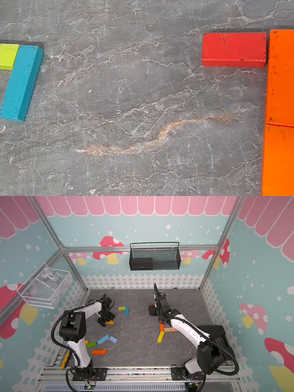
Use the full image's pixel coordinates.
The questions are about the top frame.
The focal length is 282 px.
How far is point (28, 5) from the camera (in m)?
0.405
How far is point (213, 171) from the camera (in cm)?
26.5
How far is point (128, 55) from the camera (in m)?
0.331
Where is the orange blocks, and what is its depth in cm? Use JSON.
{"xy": [284, 77], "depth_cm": 25.8}
